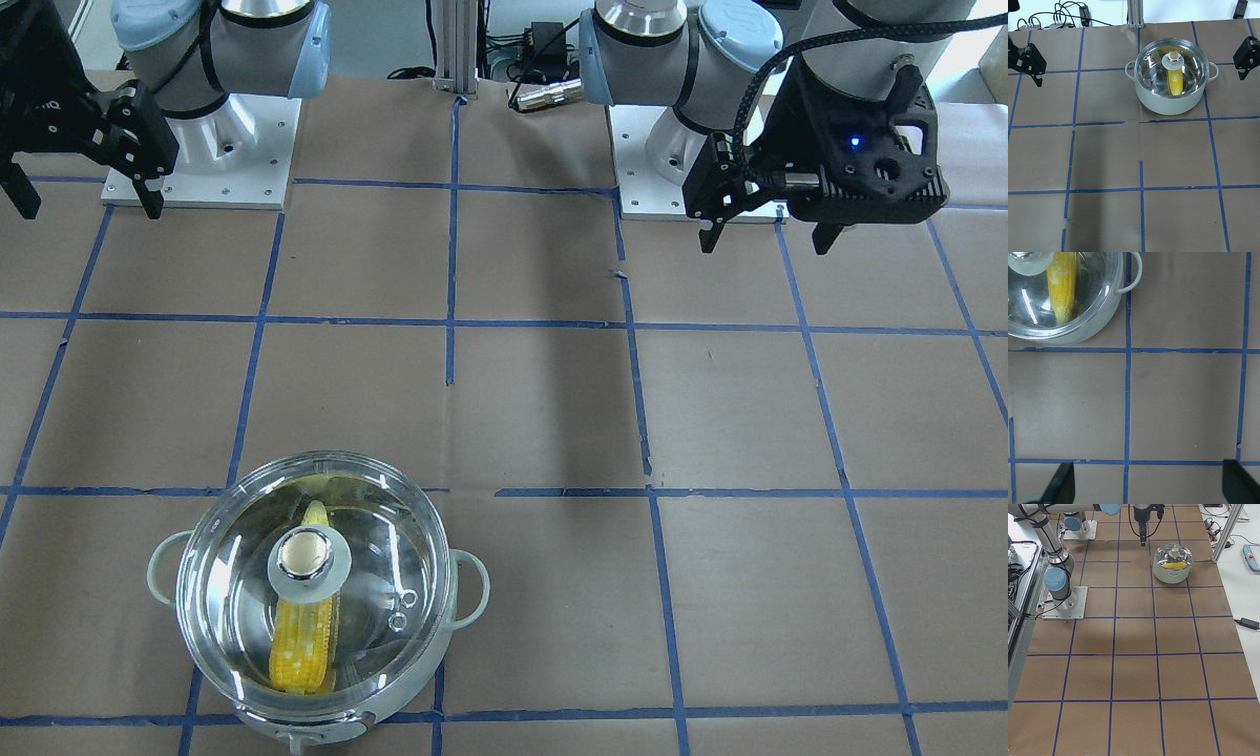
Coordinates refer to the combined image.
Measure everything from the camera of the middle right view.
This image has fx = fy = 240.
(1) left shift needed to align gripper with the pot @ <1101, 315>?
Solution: Yes.
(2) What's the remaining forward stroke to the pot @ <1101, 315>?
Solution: 9.6 inches.
